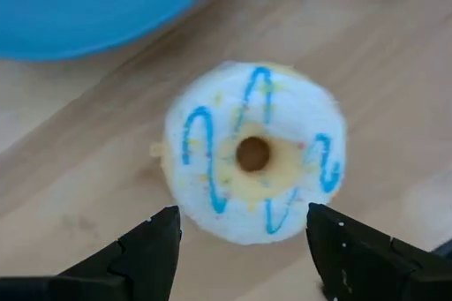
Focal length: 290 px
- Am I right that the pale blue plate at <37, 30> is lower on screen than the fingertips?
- No.
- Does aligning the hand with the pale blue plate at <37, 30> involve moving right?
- No.
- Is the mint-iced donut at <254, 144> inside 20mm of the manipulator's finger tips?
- No.
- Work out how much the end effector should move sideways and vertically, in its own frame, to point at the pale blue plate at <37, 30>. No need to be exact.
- 9cm to the left, 7cm up.
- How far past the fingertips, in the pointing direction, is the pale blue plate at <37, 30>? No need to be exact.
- Roughly 4cm.
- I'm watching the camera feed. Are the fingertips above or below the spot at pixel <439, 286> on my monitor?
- Above.
